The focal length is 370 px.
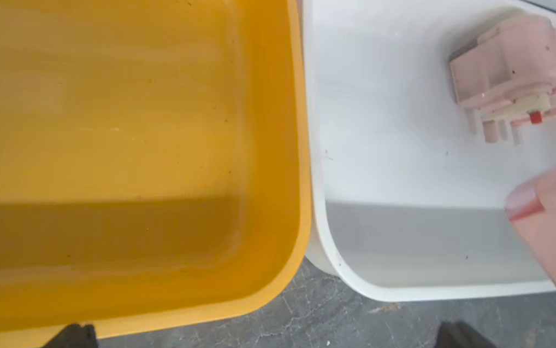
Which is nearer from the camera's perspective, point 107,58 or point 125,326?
point 125,326

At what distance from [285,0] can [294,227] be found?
5.59 inches

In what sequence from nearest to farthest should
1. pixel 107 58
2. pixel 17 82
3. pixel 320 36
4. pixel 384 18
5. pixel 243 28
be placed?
pixel 17 82 → pixel 107 58 → pixel 243 28 → pixel 320 36 → pixel 384 18

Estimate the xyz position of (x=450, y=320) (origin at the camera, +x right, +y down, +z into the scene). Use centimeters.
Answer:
(15.2, 11.9, 34.7)

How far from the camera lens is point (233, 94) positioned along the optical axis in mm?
287

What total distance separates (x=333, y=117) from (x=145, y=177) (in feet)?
0.547

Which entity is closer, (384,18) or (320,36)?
(320,36)

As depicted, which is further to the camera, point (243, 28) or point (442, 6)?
point (442, 6)

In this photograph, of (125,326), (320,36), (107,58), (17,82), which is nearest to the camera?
(125,326)

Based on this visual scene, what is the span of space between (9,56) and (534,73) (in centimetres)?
42.0

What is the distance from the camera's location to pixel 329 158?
31.7 centimetres

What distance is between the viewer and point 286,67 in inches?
9.48

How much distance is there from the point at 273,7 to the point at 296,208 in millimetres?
137

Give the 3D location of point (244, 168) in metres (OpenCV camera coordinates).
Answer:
(-0.026, -0.005, 0.278)

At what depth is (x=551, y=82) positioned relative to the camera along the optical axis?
1.107ft

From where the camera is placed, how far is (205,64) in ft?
0.921

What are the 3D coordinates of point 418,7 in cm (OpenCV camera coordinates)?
(13.6, -15.2, 34.6)

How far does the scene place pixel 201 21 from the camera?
28.4 cm

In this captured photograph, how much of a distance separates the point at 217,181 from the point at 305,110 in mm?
85

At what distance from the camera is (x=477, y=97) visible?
14.63 inches

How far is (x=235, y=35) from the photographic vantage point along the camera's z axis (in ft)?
0.961

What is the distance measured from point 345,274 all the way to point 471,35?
0.305 meters

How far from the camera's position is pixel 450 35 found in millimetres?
387
